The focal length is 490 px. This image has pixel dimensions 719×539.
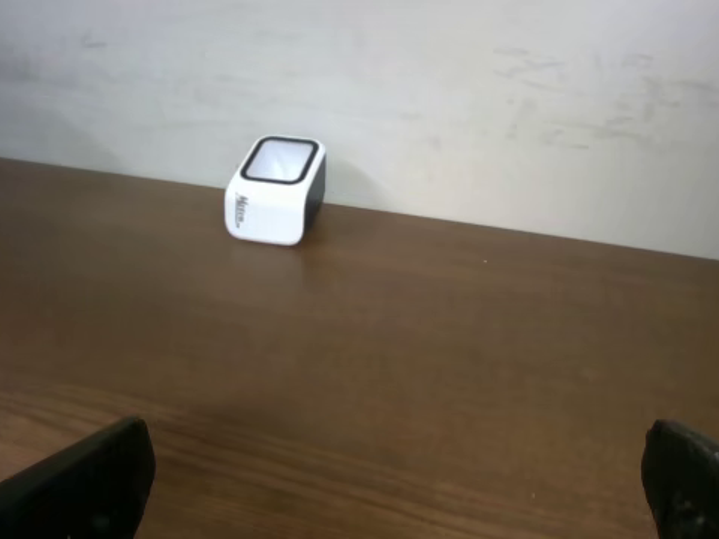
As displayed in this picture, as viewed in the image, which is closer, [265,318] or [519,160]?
[265,318]

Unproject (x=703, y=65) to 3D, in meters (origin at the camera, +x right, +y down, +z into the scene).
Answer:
(0.356, -0.212, 0.474)

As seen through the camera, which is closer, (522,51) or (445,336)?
(445,336)

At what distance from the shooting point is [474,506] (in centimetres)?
27.1

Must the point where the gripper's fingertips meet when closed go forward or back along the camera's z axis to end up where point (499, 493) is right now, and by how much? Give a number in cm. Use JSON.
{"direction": "forward", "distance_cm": 18.4}

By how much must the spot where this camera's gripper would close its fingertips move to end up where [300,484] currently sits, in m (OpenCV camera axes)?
(-0.040, 0.090, 0.188)

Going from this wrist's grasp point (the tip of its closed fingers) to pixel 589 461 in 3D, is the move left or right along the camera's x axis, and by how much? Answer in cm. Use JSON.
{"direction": "right", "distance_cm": 14.0}

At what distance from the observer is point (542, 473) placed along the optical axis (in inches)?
11.42

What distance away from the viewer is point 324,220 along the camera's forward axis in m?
0.61

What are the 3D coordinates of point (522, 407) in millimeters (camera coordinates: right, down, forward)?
(116, 99, 339)

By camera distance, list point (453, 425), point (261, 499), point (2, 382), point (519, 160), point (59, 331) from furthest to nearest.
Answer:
1. point (519, 160)
2. point (59, 331)
3. point (2, 382)
4. point (453, 425)
5. point (261, 499)

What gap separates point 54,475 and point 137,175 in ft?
2.38

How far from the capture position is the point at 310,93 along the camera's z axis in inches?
23.61

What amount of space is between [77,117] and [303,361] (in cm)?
55.7

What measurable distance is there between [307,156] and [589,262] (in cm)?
34.5

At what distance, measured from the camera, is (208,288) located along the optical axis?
1.534 feet

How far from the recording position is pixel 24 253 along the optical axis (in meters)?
0.51

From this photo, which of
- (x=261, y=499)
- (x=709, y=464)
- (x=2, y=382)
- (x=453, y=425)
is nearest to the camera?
(x=709, y=464)

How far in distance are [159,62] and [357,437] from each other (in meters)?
0.55

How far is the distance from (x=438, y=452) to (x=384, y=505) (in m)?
0.05

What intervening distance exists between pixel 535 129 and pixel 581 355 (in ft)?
0.92

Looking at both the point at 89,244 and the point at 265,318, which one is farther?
the point at 89,244

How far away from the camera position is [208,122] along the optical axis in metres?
0.65

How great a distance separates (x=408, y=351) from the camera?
0.39 m

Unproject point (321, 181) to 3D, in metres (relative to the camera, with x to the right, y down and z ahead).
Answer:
(-0.044, -0.105, 0.587)

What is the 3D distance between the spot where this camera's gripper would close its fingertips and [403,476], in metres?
0.21

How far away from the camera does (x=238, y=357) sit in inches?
15.01
